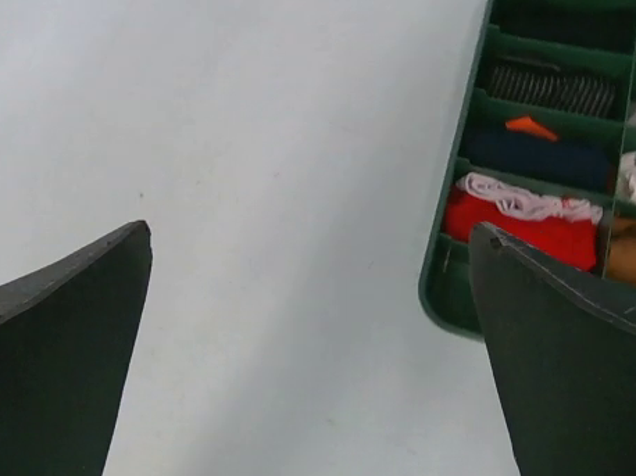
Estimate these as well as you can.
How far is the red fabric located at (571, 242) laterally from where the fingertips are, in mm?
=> 186 to the right
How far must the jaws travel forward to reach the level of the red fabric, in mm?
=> 122
